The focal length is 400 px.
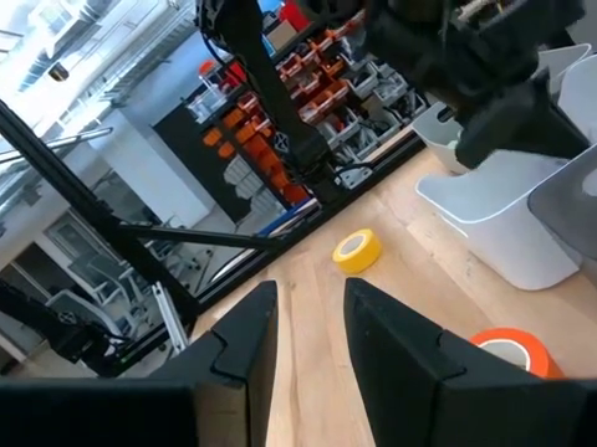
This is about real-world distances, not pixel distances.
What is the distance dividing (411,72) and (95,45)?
4488mm

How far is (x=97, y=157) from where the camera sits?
4.488 metres

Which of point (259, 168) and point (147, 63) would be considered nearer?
point (259, 168)

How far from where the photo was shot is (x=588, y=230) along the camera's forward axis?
11.07 inches

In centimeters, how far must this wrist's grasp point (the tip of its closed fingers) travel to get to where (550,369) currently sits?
19.9

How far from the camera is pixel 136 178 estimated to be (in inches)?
180.83

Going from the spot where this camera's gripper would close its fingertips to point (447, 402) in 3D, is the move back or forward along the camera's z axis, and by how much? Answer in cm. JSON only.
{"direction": "back", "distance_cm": 5.3}

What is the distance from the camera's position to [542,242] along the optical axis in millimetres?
292

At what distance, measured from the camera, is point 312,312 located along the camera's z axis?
1.678 feet

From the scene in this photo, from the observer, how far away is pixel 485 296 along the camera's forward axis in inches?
13.56

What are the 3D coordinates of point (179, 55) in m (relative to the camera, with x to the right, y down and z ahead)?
(-1.306, -1.845, 4.302)

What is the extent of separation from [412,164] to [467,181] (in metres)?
0.285

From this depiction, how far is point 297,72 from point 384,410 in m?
2.330

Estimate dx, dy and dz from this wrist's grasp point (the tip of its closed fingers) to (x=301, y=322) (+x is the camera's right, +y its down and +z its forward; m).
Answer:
(0.000, 0.106, 0.400)

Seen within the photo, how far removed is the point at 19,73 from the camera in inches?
138.48

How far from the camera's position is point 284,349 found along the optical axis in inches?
19.08

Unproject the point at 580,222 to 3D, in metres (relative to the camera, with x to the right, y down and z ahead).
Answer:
(0.187, 0.000, 0.280)

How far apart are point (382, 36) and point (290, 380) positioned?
0.343m

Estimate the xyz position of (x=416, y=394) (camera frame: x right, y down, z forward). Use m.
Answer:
(0.019, 0.027, 0.065)

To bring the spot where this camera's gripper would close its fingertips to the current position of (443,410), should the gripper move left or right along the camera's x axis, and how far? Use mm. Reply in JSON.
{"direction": "right", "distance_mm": 18}

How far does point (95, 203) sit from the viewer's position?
27.79 inches

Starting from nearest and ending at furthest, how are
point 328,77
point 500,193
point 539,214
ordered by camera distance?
point 539,214 < point 500,193 < point 328,77

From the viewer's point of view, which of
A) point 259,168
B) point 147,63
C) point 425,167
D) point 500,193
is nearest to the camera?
point 500,193

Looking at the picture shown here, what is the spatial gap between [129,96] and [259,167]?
2.553 m

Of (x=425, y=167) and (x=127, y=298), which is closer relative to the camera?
(x=425, y=167)

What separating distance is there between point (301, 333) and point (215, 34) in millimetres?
404
